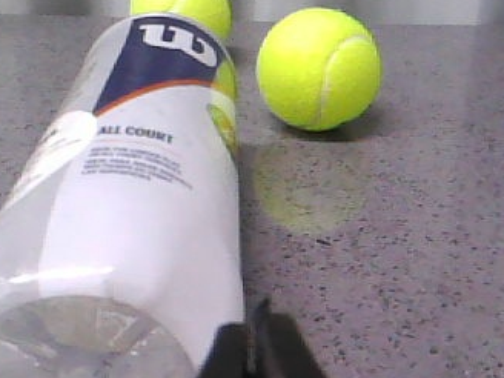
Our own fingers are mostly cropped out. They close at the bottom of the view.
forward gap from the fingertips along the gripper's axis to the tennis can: 6.7 cm
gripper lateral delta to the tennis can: Left: 3.5 cm
